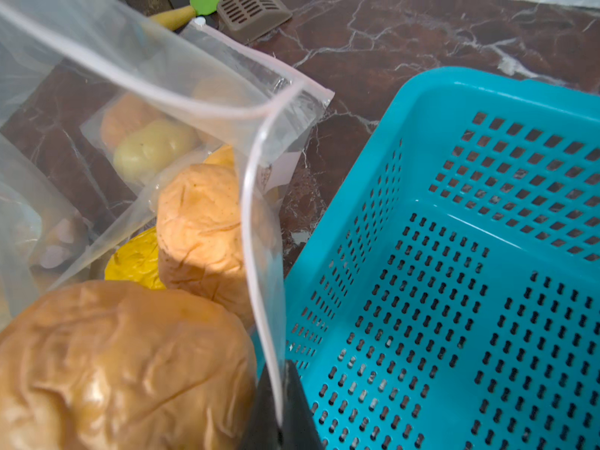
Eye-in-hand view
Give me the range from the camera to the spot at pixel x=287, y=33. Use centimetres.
37.0 centimetres.

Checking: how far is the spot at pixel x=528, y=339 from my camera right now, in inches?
8.4 inches.

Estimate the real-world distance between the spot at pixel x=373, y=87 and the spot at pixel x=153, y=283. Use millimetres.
310 millimetres.

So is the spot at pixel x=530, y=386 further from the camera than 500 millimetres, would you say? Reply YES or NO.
NO.

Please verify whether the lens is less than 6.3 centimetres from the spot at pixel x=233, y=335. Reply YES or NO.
NO.

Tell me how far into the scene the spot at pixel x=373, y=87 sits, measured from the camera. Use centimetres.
31.8 centimetres.

